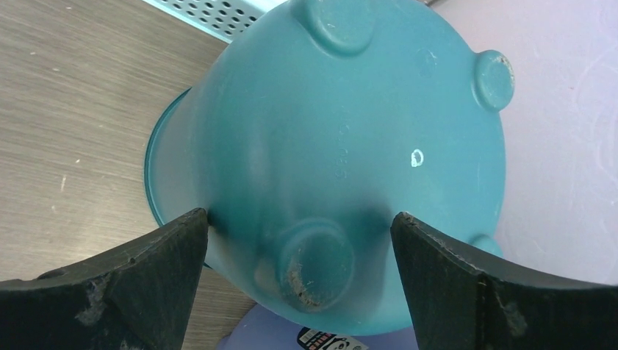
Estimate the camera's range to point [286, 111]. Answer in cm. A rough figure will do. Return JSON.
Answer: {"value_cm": 13}
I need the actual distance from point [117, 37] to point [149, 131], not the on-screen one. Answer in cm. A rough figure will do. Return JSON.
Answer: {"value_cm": 10}
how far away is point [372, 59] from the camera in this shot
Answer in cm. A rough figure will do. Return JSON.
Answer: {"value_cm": 15}
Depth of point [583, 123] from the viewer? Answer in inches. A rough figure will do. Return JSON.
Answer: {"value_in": 12}
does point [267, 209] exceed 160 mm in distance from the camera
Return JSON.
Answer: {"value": false}
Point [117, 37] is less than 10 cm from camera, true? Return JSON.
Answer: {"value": false}
